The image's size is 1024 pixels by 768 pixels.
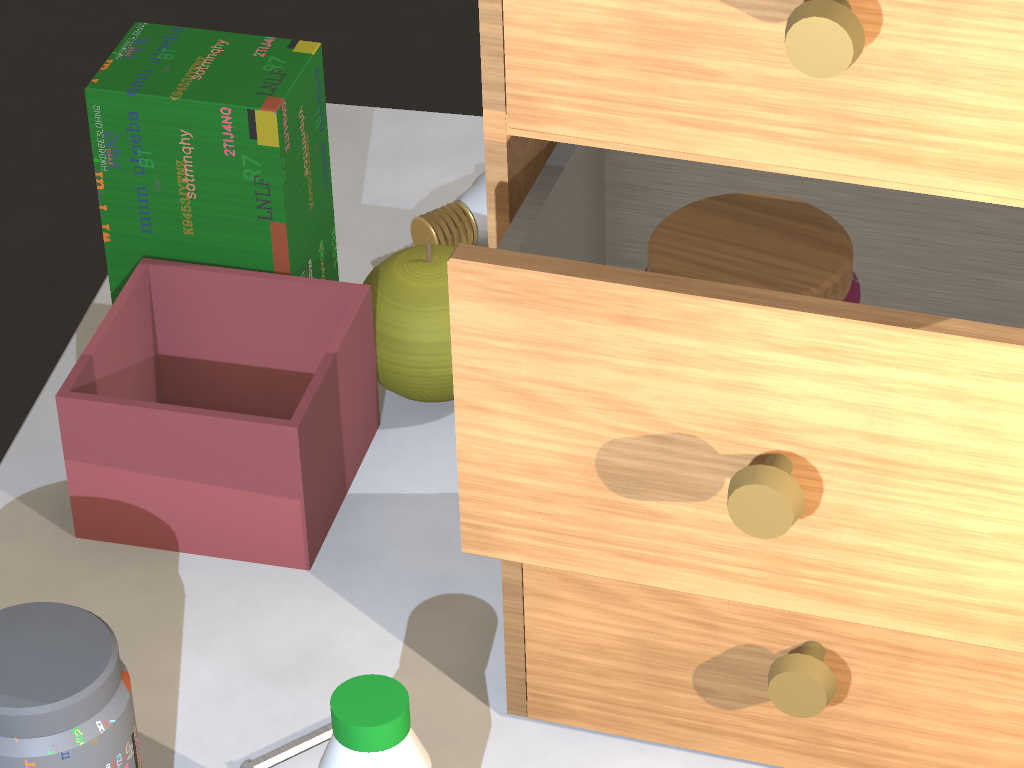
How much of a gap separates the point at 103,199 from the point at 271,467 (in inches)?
7.03

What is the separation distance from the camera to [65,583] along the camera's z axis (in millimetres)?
1403

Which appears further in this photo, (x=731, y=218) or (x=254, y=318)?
(x=254, y=318)

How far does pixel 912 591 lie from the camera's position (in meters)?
1.107

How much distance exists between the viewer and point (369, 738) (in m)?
1.152

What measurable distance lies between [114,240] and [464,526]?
38.7cm

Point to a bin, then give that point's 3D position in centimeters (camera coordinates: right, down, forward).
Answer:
(214, 455), at (-13.4, 3.2, 137.9)

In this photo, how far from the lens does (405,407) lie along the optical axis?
150.6cm

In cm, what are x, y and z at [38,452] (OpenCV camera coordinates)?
(-23.0, 3.3, 148.5)

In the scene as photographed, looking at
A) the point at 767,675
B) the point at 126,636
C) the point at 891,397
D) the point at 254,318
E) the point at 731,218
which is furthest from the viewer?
the point at 254,318

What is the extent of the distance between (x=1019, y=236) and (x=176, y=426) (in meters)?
0.399

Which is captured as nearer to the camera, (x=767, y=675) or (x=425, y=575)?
(x=767, y=675)

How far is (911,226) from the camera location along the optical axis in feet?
3.975

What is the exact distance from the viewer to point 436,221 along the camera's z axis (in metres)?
1.582

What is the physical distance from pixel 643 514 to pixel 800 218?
12.7 centimetres

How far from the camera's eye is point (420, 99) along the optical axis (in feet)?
11.703

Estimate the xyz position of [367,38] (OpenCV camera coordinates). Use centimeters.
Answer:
(-17.4, -41.6, 368.8)

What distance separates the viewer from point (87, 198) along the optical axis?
11.197 ft
